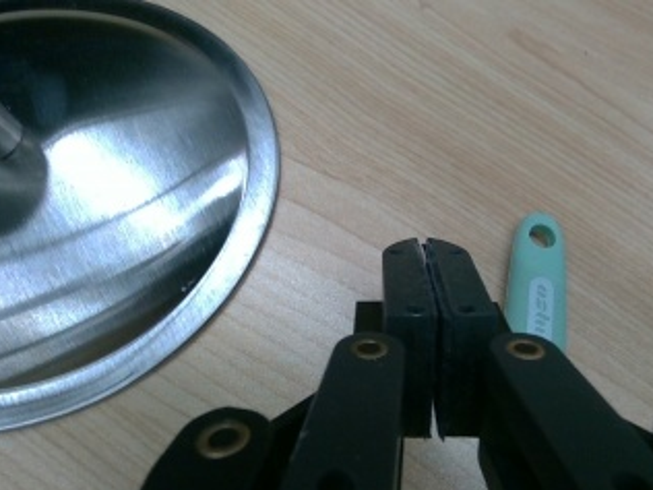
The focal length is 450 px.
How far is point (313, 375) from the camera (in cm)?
12.2
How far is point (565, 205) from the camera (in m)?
0.148
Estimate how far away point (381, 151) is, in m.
0.150
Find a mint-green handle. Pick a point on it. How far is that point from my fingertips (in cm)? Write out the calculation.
Where the fingertips would meet: pixel (419, 274), depth ≈ 11.2 cm
Mint-green handle: pixel (538, 280), depth ≈ 12.9 cm
Forward = object depth − fingertip depth = 12.9 − 11.2 = 1.7 cm
Right of the fingertips ≈ 3.6 cm
Down from the fingertips ≈ 0.3 cm
Total distance = √(forward² + right² + down²) = √(1.7² + 3.6² + 0.3²) = 4.0 cm
